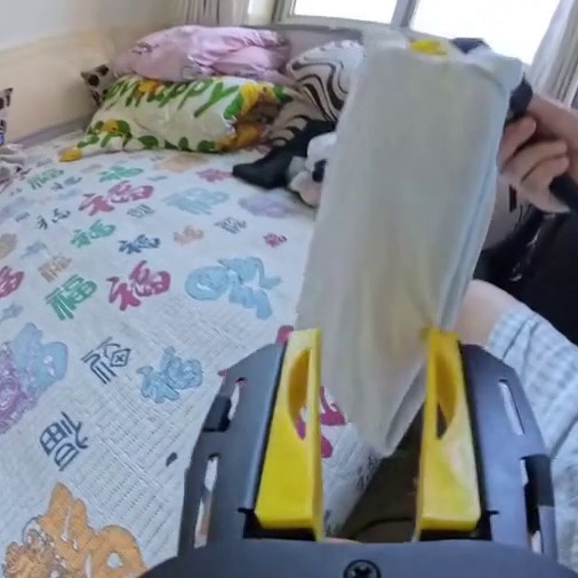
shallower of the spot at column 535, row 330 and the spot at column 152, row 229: The spot at column 535, row 330.
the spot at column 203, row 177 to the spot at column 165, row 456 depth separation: 611 millimetres.
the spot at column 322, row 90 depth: 916 millimetres.
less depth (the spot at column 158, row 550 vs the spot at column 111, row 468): The spot at column 158, row 550.
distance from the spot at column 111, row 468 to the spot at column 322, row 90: 1057 millimetres.
